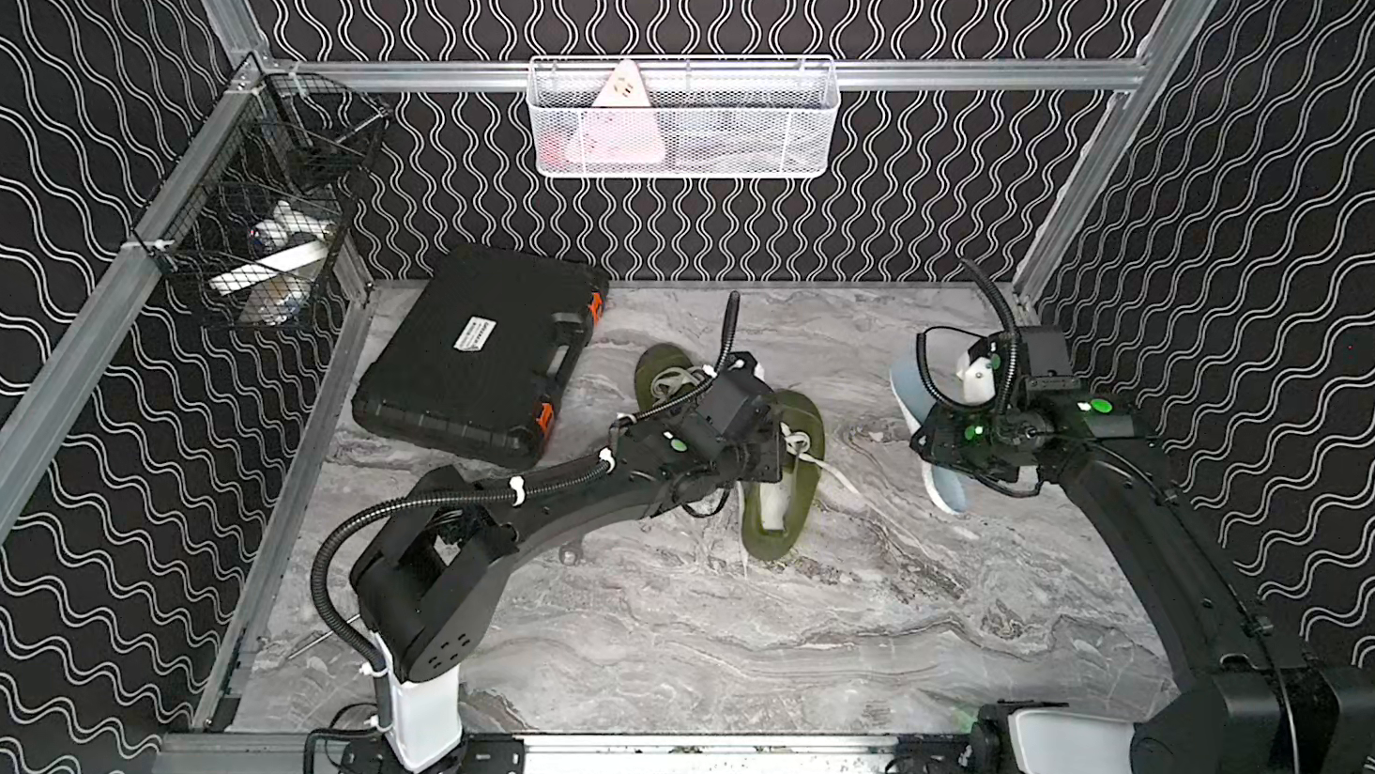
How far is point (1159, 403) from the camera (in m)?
0.92
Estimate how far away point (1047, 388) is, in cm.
62.4
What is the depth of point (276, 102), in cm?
95.1
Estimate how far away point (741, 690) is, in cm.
82.2
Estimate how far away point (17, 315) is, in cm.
59.8
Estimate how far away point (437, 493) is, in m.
0.50
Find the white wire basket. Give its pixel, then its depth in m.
(731, 129), 0.966 m
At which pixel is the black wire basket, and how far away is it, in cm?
(255, 223), 85.8 cm
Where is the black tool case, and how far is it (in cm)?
(473, 348), 104.8 cm
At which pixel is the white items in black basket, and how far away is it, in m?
(288, 251), 0.762 m
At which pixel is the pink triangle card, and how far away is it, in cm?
(619, 125), 91.3 cm
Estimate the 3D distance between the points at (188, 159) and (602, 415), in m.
0.61
